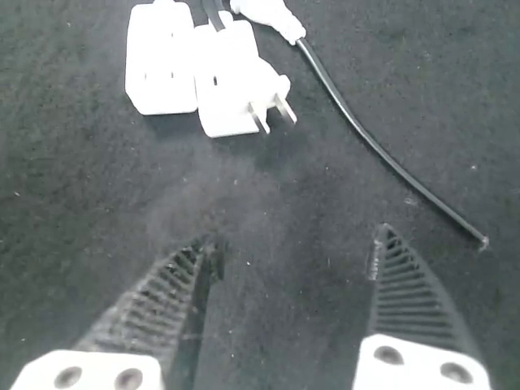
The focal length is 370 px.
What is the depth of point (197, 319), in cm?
10.4
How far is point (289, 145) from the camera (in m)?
0.179
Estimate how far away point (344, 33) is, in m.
0.188
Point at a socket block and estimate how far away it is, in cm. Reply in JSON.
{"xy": [160, 59], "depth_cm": 16.6}
